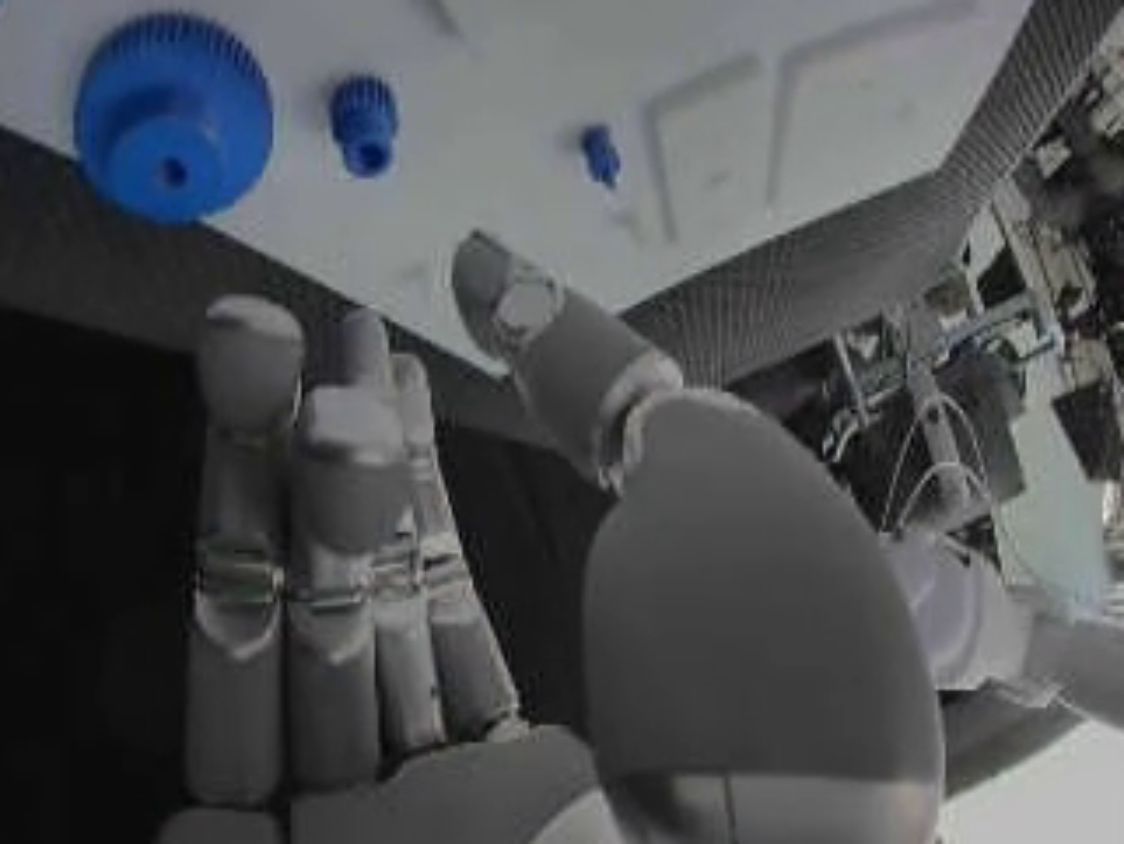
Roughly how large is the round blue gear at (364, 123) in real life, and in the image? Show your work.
Real size ≈ 2.5 cm
Edge pixels: (364, 78), (364, 176)
Size in pixels = 176 - 78 = 98 px
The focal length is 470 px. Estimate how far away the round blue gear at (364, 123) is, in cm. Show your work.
Depth = focal length * real size / size in pixels = 470 * 2.5 / 98 = 12.0 cm
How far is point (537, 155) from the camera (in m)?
0.184
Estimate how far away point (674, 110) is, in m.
0.171
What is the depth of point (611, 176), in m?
0.178
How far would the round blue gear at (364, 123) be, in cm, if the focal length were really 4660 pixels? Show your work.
Depth = focal length * real size / size in pixels = 4660 * 2.5 / 98 = 118.9 cm
